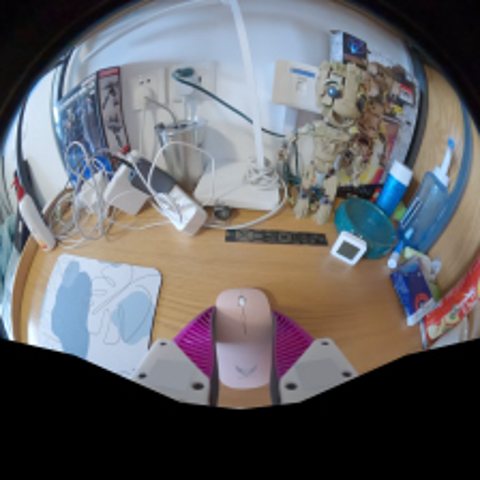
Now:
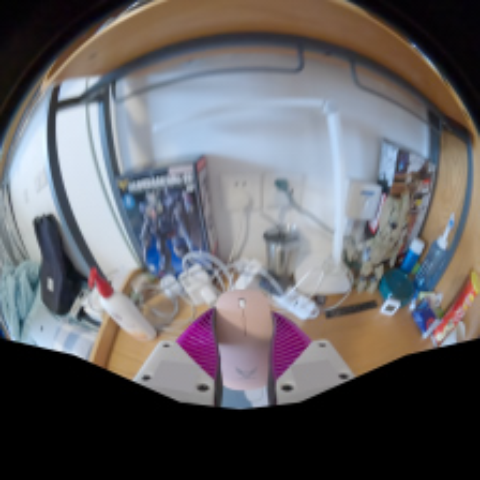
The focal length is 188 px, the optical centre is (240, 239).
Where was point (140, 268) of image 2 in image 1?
[69, 187]
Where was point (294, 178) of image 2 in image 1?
[201, 66]
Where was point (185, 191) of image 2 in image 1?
[88, 97]
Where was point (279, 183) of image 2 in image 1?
[181, 71]
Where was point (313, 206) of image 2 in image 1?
[232, 96]
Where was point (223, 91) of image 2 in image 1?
out of view
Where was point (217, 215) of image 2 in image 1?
[126, 118]
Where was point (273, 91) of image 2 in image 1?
out of view
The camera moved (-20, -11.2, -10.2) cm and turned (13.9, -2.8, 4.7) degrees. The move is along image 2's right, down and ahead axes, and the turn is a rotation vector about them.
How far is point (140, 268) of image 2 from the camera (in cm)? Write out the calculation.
Match in image 1: (69, 187)
Lens distortion: too large to triangulate
Depth by eye: about 51.0 cm
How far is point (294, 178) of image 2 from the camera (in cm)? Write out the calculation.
Match in image 1: (201, 66)
Lens distortion: too large to triangulate
Depth by eye: about 39.5 cm
